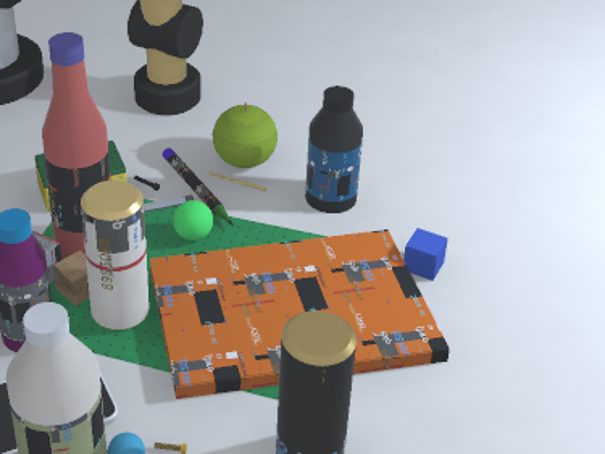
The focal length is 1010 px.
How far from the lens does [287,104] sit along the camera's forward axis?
1218 millimetres

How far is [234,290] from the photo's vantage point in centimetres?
93.9

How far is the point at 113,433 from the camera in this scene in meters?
0.82

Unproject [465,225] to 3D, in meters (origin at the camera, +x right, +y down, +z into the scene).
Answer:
(0.163, -0.003, 1.056)

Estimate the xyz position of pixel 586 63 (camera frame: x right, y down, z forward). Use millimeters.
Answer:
(359, -208, 1323)

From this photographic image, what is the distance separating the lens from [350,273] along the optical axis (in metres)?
0.96

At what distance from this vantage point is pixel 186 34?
113.4 centimetres

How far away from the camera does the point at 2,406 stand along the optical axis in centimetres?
82.6

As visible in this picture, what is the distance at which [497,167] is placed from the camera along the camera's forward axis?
3.731 feet

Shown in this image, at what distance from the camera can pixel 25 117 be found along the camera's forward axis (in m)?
1.17

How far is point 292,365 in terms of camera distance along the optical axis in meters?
0.73
